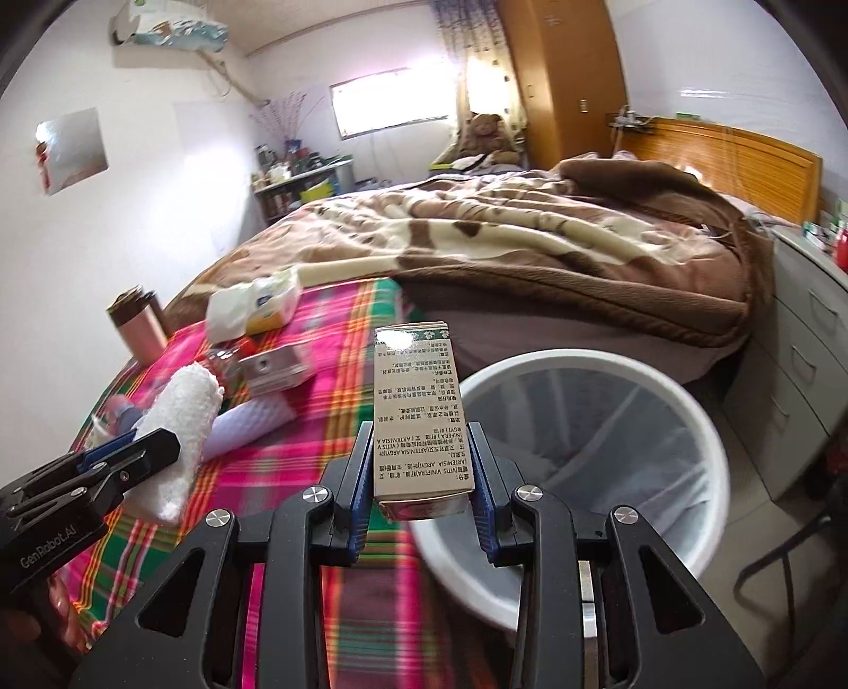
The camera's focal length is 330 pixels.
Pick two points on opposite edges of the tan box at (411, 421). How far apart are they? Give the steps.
Physical size: about 2.8 cm
Endpoints: (374, 425), (463, 417)
Apparent size = sqrt((463 - 374)^2 + (425 - 417)^2) = 89 px
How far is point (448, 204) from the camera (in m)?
0.84
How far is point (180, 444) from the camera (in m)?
0.13
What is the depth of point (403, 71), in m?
1.84
